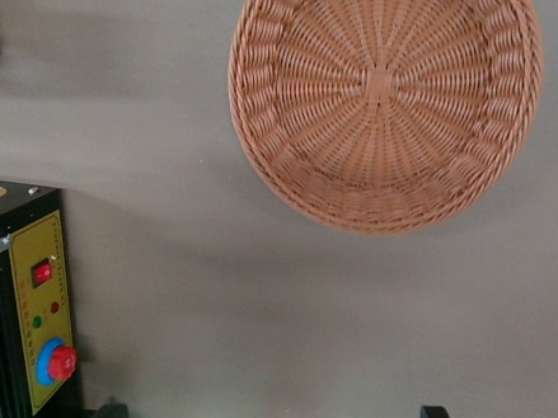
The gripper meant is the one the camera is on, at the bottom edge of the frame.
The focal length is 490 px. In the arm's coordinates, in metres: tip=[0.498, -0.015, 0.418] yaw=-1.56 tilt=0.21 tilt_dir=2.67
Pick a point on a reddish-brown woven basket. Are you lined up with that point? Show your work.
Reddish-brown woven basket: pixel (385, 61)
Spot straight below the gripper: (337, 175)
Error right in the image ~ 0.048 m
Error up in the image ~ 0.117 m
Image right, in the arm's axes = (cos(yaw), sin(yaw)) = (cos(-1.56), sin(-1.56)) = (0.011, -1.000)
Image up, in the arm's axes = (-sin(yaw), cos(yaw)) = (1.000, 0.011)
Move = error right * image right + error up * image up = 0.048 * (0.011, -1.000) + 0.117 * (1.000, 0.011) = (0.118, -0.047) m
Goal = tip + move = (0.498, -0.015) + (0.118, -0.047) = (0.616, -0.062) m
Length of the move = sqrt(0.118**2 + (-0.047)**2) = 0.127 m
Lined up (within 0.02 m)? 0.127 >= 0.02, so no
